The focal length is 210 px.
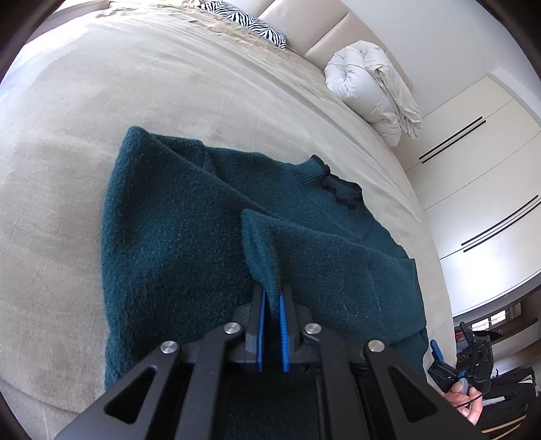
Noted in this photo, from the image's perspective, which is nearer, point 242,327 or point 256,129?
point 242,327

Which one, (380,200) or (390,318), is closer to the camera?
(390,318)

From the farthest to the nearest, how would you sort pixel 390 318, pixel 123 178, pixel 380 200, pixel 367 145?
pixel 367 145 → pixel 380 200 → pixel 390 318 → pixel 123 178

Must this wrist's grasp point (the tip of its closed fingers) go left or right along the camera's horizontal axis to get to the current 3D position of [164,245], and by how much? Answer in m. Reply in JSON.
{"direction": "left", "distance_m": 0.053}

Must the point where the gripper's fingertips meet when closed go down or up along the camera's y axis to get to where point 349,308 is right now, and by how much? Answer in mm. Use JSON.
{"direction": "down", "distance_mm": 32}

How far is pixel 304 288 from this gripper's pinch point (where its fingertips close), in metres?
0.029

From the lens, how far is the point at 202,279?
105mm

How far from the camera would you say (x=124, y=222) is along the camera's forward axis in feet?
0.285

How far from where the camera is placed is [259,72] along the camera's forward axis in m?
0.350

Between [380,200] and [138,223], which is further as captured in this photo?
[380,200]

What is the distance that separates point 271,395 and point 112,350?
0.095m

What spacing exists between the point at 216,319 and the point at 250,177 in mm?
114

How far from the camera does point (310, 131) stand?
13.08 inches

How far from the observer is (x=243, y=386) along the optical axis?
0.093 metres

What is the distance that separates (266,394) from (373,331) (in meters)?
0.137

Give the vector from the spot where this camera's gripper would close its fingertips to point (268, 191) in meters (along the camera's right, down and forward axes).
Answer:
(0.000, -0.071, 0.045)

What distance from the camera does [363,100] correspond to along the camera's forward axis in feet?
2.739

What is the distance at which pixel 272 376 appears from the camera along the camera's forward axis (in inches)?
4.08

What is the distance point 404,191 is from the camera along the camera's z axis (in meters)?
0.710

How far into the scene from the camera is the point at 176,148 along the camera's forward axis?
5.06 inches

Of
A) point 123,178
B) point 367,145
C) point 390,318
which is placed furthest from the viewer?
point 367,145

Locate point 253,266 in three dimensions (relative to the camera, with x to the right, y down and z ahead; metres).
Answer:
(-0.009, 0.020, 0.124)

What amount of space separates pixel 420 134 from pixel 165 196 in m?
2.345

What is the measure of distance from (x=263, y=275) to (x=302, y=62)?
1340 mm

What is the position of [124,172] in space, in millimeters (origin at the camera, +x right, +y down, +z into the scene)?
(-79, -34, 90)

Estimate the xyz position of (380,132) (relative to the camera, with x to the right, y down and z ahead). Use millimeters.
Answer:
(676, -609, 997)
